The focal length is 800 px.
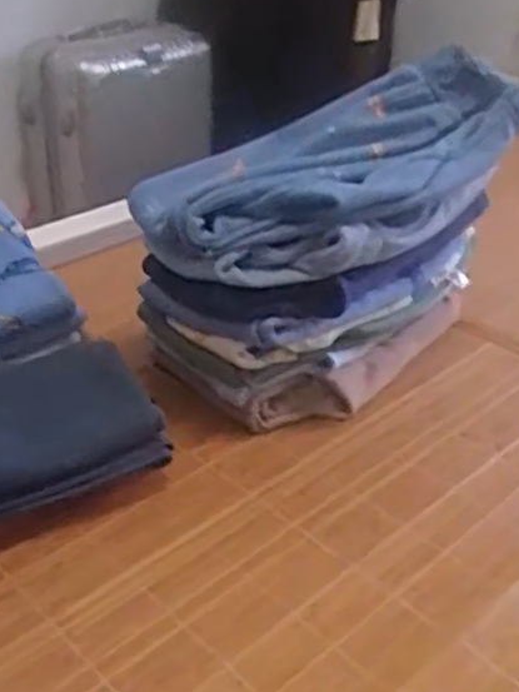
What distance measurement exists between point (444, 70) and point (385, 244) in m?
0.182

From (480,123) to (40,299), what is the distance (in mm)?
432

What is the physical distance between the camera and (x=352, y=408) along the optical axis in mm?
807

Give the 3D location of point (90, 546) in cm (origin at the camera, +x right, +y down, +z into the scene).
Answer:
(-13.8, 16.4, 62.7)

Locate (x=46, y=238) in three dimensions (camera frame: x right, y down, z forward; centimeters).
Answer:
(-29.6, -14.4, 111.1)

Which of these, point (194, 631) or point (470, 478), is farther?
point (470, 478)

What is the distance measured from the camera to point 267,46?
65.58 inches

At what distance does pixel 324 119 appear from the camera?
820mm

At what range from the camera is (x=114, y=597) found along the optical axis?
583mm

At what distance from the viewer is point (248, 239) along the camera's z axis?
69.8 cm

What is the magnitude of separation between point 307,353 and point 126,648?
1.120ft

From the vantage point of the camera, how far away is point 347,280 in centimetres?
75.1

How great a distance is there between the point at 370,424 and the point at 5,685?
1.405 feet

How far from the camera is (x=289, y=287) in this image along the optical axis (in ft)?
2.347

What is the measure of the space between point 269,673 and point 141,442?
221mm

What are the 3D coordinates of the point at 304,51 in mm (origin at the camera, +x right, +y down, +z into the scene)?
(79, -564, 1684)

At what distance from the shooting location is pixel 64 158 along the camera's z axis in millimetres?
1636

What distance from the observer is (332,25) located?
165.6cm

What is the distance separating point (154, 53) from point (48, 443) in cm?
115.8
